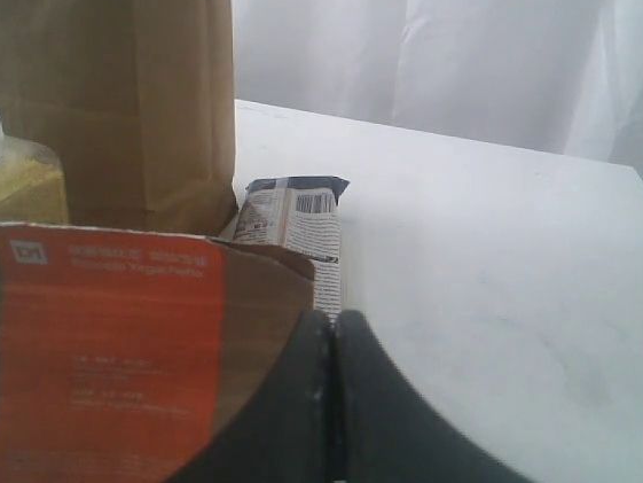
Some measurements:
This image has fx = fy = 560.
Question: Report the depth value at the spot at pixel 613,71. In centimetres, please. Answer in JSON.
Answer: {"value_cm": 75.1}

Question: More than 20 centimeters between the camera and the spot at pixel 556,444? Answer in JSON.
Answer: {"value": true}

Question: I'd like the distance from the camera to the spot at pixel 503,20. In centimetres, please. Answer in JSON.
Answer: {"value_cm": 73.9}

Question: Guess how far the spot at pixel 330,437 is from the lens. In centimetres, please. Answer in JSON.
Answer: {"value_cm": 9.9}

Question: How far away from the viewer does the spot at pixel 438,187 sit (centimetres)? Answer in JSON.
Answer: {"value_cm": 60.9}

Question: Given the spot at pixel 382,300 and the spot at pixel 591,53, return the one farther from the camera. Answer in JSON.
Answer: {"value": "spot at pixel 591,53"}

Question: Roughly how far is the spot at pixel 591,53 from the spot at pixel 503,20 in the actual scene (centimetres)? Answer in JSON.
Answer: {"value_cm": 12.6}

